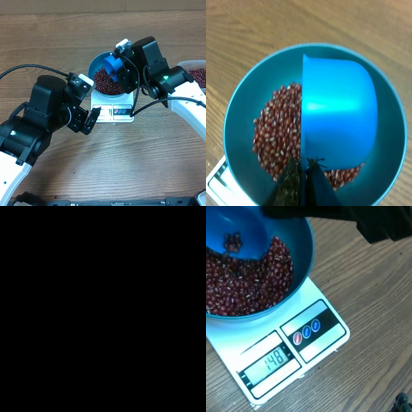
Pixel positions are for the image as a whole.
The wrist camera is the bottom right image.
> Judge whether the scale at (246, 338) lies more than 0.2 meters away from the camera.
yes
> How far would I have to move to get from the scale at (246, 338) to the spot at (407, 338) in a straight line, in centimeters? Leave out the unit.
21.2
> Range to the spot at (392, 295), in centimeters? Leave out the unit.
39.9
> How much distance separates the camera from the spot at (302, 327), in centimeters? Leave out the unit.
33.8
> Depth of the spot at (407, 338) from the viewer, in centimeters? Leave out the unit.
37.8
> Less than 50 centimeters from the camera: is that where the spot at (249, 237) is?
yes
